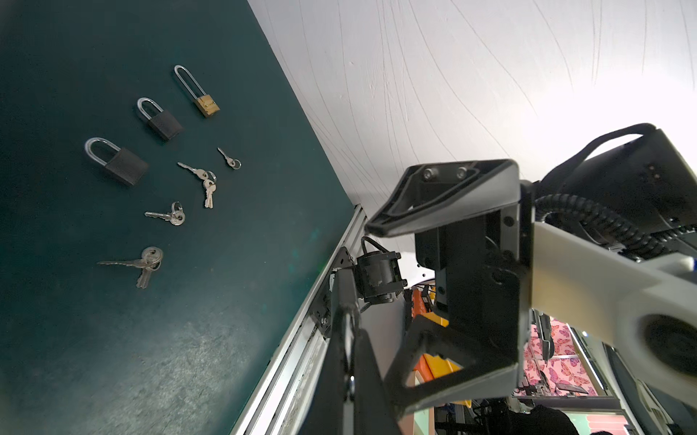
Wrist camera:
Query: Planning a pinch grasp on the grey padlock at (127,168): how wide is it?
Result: 2.7 centimetres
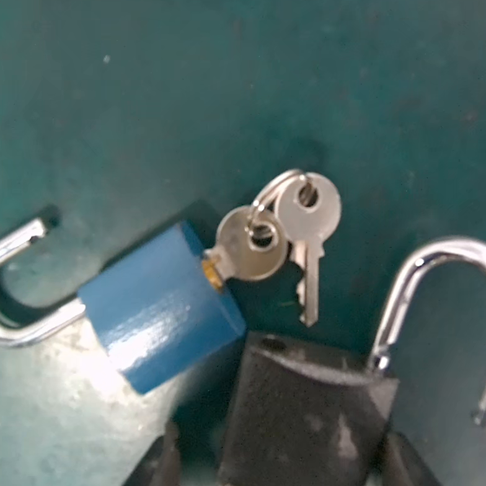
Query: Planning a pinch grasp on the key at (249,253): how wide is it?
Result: 1.6 centimetres
